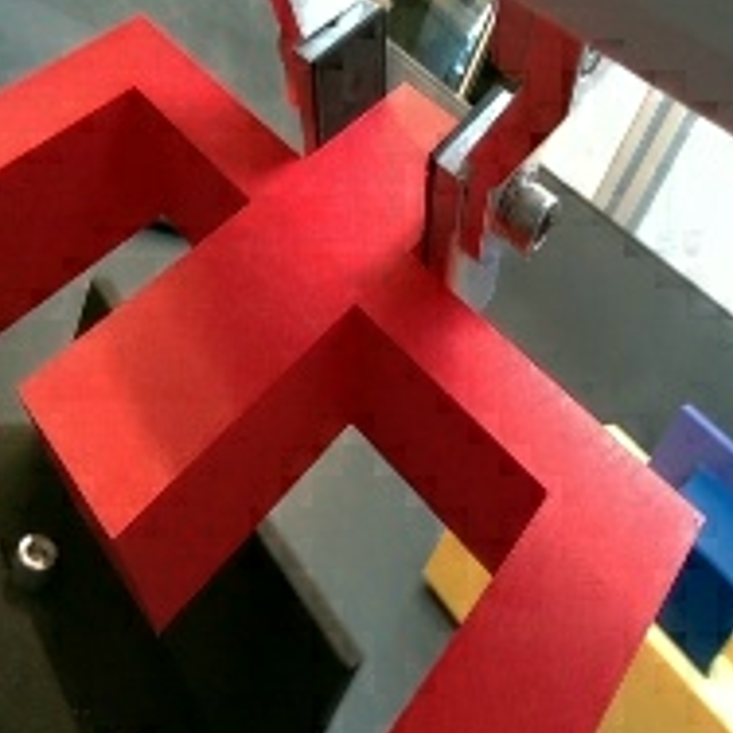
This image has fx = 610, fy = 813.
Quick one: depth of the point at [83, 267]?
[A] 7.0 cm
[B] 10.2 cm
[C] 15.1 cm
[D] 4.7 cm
[C]
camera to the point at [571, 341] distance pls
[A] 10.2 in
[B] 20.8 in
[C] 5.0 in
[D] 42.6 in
[B]
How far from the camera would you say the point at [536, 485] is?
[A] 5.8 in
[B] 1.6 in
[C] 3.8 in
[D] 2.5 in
[C]
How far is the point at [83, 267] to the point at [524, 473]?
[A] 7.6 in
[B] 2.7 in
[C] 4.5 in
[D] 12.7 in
[C]
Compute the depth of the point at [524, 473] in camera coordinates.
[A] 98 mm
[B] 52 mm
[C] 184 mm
[A]
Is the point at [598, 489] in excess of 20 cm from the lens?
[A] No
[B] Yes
[A]
